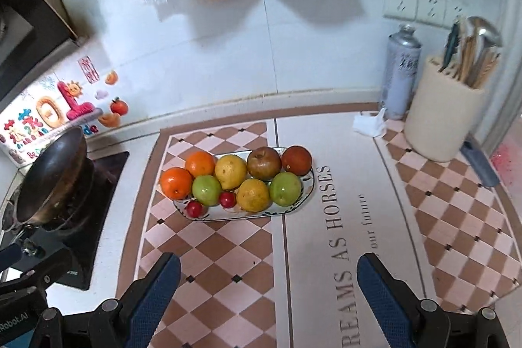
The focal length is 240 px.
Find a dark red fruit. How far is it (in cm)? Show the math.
Position in the image: (296, 160)
Endpoints: (283, 153), (311, 166)
Size in the image = √((311 - 283)² + (166 - 153)²) = 31 px
Actual size ≈ 5.6 cm
Distance from the camera = focal length × actual size / size in the image = 240 × 5.6 / 31 = 43.4 cm
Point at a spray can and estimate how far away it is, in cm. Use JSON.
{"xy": [402, 71], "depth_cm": 42.7}
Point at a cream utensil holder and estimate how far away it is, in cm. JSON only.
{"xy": [444, 112], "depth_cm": 35.7}
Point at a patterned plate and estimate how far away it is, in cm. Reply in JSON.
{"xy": [310, 184], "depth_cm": 43.1}
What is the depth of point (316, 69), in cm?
52.6
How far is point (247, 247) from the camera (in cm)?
40.4
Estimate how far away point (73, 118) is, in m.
0.554
